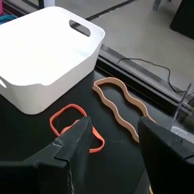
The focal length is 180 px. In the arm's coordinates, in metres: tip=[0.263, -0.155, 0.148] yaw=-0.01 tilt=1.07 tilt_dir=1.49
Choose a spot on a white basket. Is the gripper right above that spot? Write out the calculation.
White basket: at (37, 48)
Going straight down, the gripper lands at: (94, 188)
Offset right in the picture ≈ -0.124 m
Offset up in the picture ≈ 0.244 m
Picture right, in the arm's axes = (cos(yaw), sin(yaw)) = (cos(-0.01), sin(-0.01)) = (1.000, -0.010)
Picture up, in the arm's axes = (-sin(yaw), cos(yaw)) = (0.010, 1.000)
Move = offset right × picture right + offset up × picture up = -0.124 × (1.000, -0.010) + 0.244 × (0.010, 1.000) = (-0.122, 0.245) m
Target = tip + move = (0.263, -0.155) + (-0.122, 0.245) = (0.141, 0.090) m
Length of the move = √((-0.122)² + 0.245²) = 0.274 m
Lined up (within 0.02 m)? 0.274 ≥ 0.02, so no
